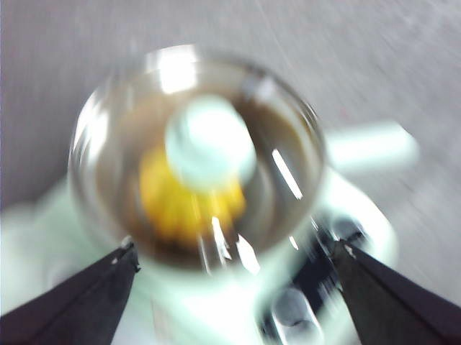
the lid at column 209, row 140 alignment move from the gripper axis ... left 1.4 cm / up 2.9 cm
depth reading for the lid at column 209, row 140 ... 16.3 cm
